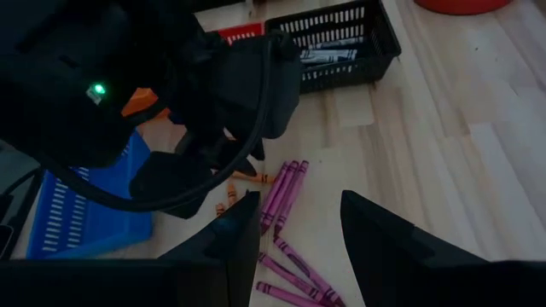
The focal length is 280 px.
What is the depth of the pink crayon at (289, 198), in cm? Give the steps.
True size ≈ 8.5 cm
Edges: (274, 231), (307, 161)
Apparent size = √((307 - 274)² + (231 - 161)²) = 77 px
Depth = focal length · true size / apparent size = 280 · 8.5 / 77 = 30.9 cm
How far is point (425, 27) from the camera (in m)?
0.390
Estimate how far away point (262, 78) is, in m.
0.182
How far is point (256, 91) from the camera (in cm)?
18.5
